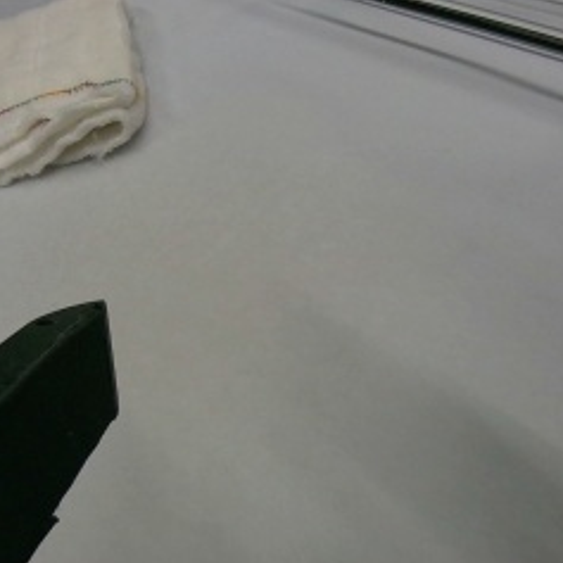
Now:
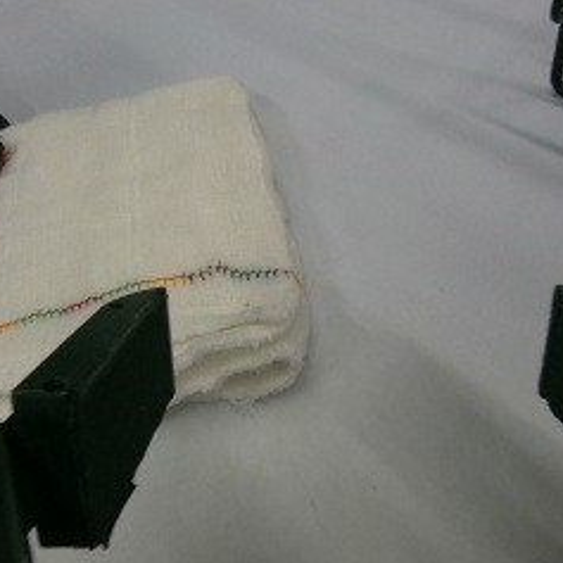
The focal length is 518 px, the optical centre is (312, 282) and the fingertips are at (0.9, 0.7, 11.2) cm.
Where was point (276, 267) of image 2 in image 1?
[121, 77]
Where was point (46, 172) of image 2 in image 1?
out of view
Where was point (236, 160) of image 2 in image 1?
[105, 29]
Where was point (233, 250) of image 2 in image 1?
[96, 73]
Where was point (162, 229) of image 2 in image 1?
[54, 70]
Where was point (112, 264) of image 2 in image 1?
[19, 91]
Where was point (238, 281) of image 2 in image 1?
[97, 89]
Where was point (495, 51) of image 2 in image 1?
out of view
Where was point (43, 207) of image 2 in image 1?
out of view
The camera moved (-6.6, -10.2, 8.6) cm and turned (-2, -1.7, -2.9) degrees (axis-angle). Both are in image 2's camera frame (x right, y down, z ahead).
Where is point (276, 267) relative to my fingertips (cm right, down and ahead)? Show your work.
In image 1: (121, 77)
Lens distortion: small
Without the rotation = (121, 77) rotated by (2, 1.7, 2.9) degrees = (147, 49)
Parallax in y = 49 - 267 = -218 px
Pixels from centre = 49 - 282 = -233 px
Depth = (focal length * move down - pixels from centre * move ahead) / parallax = (518 * (-10.2) - (-233) * 8.6) / (-218) = (-5283.6 - (-2003.8)) / (-218) = -3279.8 / (-218) = 15.0 cm
Right of the camera = (x - centre x) * depth / focal length = (276 - 312) * 15.0 / 518 = -1.0 cm
Down from the camera = (y - centre y) * depth / focal length = (267 - 282) * 15.0 / 518 = -0.4 cm
Offset = (right, down, depth) - fingertips = (-1.0, -0.4, 15.0) - (0.9, 0.7, 11.2) = (-1.9, -1.1, 3.8) cm
Would closing now pinch that exact spot? no
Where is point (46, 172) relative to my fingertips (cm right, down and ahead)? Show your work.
In image 1: out of view, so can't triangulate
Estimated depth: about 19.8 cm
Right of the camera = (x - centre x) * depth / focal length = (46 - 312) * 19.8 / 518 = -10.2 cm
Down from the camera = (y - centre y) * depth / focal length = (172 - 282) * 19.8 / 518 = -4.2 cm
Offset = (right, down, depth) - fingertips = (-10.2, -4.2, 19.8) - (0.9, 0.7, 11.2) = (-11.1, -4.9, 8.6) cm
Would closing now pinch that exact spot? no
